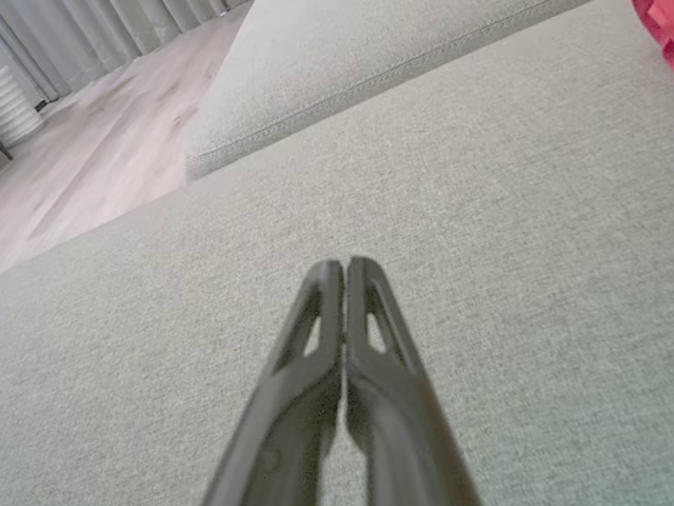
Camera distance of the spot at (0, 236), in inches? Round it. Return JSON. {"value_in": 79}
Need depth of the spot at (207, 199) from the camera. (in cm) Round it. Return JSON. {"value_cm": 41}
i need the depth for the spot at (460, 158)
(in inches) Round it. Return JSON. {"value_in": 12}
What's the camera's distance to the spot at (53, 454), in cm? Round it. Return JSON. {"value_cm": 26}
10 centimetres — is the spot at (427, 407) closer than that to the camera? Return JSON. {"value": true}
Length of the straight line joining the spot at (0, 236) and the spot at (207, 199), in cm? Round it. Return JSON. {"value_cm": 191}
